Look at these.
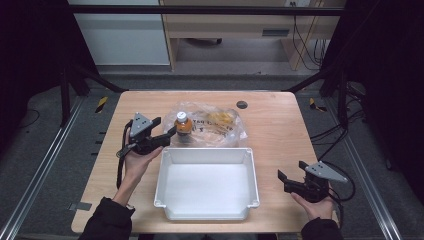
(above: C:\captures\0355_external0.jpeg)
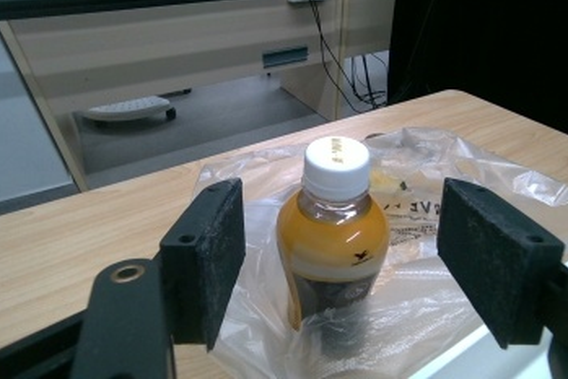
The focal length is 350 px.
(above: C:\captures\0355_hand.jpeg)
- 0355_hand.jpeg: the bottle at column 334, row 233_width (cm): 5.5
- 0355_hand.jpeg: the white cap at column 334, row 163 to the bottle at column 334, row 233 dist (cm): 3.3
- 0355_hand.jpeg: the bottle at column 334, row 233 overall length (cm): 8.4
